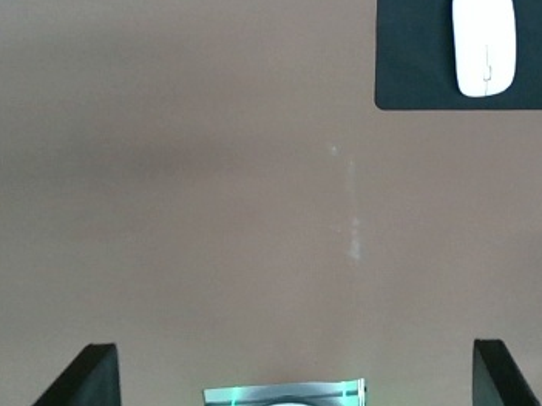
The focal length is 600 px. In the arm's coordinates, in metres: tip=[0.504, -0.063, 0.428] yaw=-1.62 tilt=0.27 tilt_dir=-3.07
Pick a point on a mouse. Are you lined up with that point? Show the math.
Mouse: at (482, 37)
Where the gripper would land: (309, 31)
Gap right in the image ≈ 0.161 m
Gap up in the image ≈ -0.005 m
Image right, in the arm's axes = (cos(yaw), sin(yaw)) = (cos(-1.62), sin(-1.62)) = (-0.049, -0.999)
Image up, in the arm's axes = (-sin(yaw), cos(yaw)) = (0.999, -0.049)
Move = gap right * image right + gap up * image up = 0.161 * (-0.049, -0.999) + (-0.005) * (0.999, -0.049) = (-0.013, -0.161) m
New position = tip + move = (0.504, -0.063) + (-0.013, -0.161) = (0.491, -0.224) m
Length of the move = sqrt((-0.013)^2 + (-0.161)^2) = 0.162 m
Lined up (within 0.02 m)? 0.162 >= 0.02, so no
